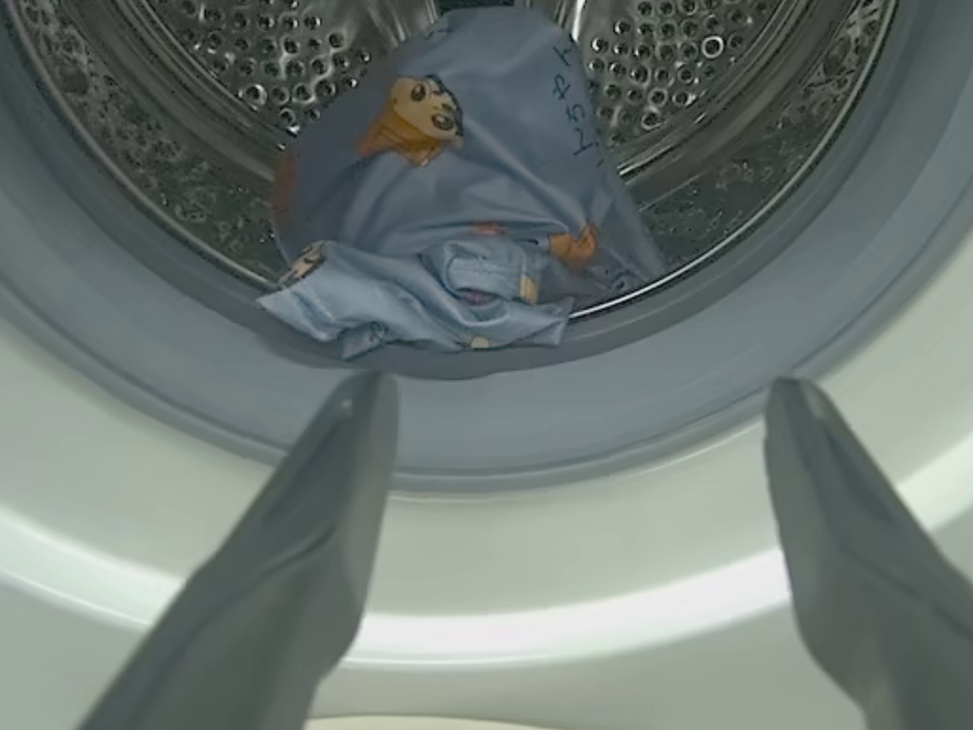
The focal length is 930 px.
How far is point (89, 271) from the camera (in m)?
0.294
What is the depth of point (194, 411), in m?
0.318
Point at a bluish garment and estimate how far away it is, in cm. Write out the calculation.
Position in the image: (462, 231)
Endpoints: (291, 265), (601, 138)
Span in the image = √((601 − 291)² + (265 − 138)²) = 335 px
Physical span ≈ 14.8 cm
Depth = focal length × physical span / span in the image = 930 × 14.8 / 335 = 41.1 cm
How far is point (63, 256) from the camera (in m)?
0.284
